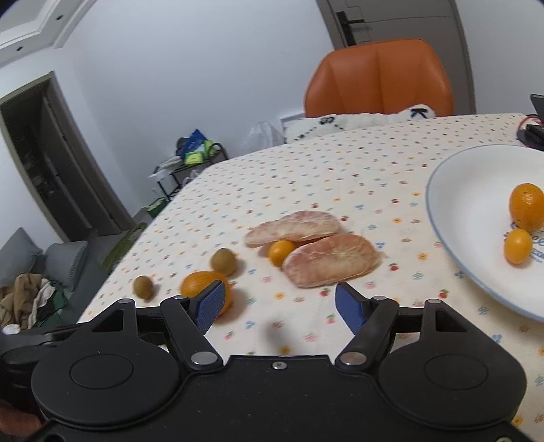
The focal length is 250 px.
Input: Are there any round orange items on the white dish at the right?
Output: Yes, there are round orange items on the white dish.
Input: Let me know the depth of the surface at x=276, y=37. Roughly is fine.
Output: 4 ft
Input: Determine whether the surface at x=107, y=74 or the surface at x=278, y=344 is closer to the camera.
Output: the surface at x=278, y=344
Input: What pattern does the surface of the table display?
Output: The table surface displays small, scattered, multicoloured spots on a pale background.
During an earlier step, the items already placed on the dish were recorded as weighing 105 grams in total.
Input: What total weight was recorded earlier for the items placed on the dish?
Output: The recorded total weight was 105 grams.
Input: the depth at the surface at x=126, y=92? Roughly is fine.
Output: 6 ft
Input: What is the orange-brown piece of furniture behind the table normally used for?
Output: It is normally used for sitting.
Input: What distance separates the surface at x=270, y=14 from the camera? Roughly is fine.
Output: 4 ft
